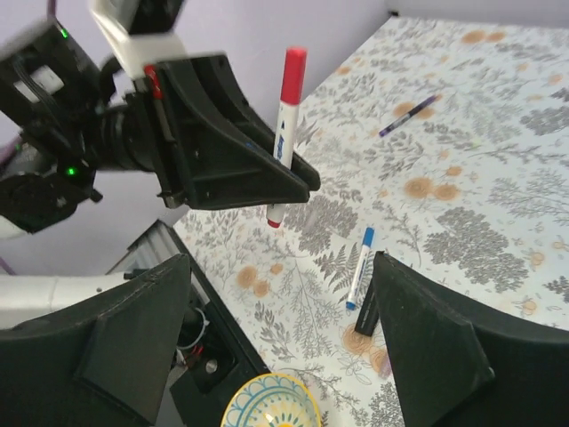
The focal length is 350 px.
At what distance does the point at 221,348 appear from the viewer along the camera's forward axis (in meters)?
0.52

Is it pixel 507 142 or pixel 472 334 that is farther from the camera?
pixel 507 142

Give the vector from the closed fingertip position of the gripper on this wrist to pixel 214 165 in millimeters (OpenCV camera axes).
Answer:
(-46, -55, 88)

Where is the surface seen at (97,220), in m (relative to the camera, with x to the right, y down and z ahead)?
(-0.382, 0.006, 0.708)

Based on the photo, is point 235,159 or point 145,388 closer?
point 145,388

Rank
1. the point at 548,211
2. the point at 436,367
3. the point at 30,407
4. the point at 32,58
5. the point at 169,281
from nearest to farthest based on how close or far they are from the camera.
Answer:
1. the point at 30,407
2. the point at 436,367
3. the point at 169,281
4. the point at 32,58
5. the point at 548,211

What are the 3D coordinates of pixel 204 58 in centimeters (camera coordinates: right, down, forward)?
(-5.4, -10.8, 23.7)

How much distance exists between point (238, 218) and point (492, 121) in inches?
17.81

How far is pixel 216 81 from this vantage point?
23.9 centimetres

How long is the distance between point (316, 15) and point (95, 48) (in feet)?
1.48

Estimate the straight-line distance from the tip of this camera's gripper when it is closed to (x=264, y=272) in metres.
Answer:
0.42

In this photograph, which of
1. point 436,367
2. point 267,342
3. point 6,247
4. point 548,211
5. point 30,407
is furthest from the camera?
point 6,247

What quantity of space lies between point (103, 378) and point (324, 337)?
408 mm

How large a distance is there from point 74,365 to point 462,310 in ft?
0.29

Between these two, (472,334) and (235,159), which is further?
(235,159)

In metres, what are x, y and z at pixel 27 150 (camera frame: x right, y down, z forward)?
(-0.208, -0.054, 0.279)

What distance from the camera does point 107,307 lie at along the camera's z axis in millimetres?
88

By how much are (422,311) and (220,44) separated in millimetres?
700

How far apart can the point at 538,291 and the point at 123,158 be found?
0.43 meters

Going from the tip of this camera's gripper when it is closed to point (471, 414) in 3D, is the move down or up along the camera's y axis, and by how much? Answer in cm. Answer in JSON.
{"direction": "down", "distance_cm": 2.3}

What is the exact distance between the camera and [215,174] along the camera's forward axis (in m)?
0.24

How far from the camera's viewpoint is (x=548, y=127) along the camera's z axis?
0.48 metres

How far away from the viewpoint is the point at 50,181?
0.896 feet

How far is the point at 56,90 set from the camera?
24.4cm

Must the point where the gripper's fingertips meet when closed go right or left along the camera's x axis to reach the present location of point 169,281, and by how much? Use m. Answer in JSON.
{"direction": "left", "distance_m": 0.039}

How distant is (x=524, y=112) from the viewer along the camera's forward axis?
1.665 ft

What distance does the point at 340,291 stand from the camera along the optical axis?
485 millimetres
